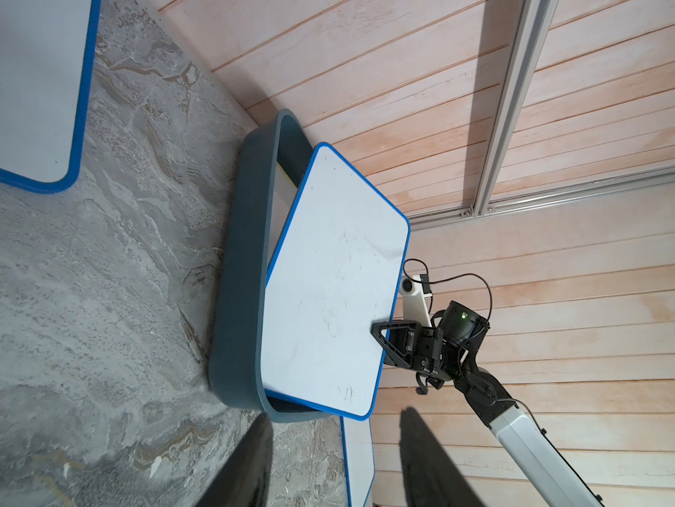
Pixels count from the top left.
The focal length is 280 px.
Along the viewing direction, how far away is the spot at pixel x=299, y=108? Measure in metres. Around 0.447 m.
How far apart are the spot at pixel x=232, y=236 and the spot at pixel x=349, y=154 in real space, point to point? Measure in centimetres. About 33.4 cm, straight-line.
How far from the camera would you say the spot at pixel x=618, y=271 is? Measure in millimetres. It's 688 mm away.
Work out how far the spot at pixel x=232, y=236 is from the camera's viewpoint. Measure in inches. It's 12.3 in away.
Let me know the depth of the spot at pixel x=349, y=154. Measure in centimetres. It's roughly 56.6 cm from the lens.
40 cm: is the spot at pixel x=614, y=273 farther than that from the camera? yes
